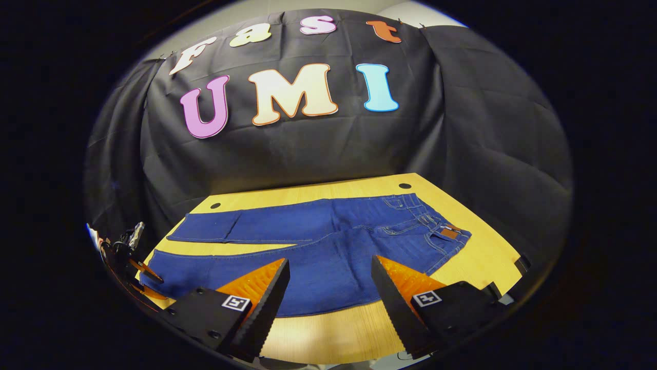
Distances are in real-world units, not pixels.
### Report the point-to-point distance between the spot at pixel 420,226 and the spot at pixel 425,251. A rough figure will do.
9 centimetres

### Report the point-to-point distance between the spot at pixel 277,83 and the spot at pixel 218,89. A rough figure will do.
28 centimetres

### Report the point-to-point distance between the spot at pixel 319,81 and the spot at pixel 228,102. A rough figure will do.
38 centimetres

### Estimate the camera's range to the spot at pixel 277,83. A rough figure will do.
49 centimetres

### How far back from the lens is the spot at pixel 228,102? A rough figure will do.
50 centimetres

